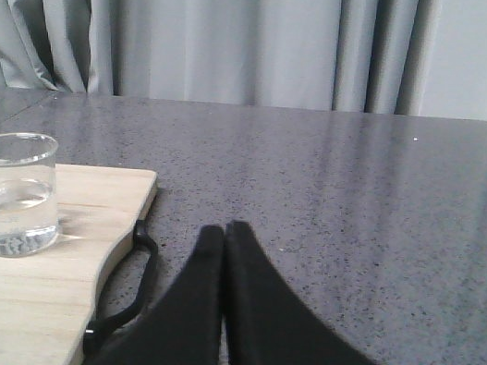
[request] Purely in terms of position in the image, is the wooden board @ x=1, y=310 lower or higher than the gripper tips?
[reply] lower
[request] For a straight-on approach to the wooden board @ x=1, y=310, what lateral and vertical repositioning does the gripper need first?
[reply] 11.2 centimetres to the left / 8.9 centimetres down
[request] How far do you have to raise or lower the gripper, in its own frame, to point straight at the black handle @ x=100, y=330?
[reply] 9.7 centimetres down
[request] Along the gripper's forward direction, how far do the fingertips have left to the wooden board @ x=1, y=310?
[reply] 8.3 centimetres
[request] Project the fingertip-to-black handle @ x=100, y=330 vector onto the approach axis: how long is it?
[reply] 7.7 centimetres
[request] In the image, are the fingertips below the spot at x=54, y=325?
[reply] no
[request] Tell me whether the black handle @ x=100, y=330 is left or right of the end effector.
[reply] left
